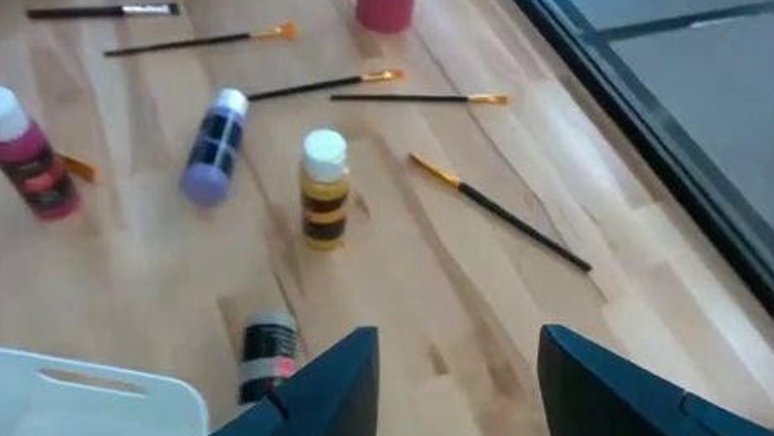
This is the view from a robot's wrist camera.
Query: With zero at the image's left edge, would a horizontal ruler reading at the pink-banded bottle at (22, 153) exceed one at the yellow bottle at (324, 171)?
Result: no
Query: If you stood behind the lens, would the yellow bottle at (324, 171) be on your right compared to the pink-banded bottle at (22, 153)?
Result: yes
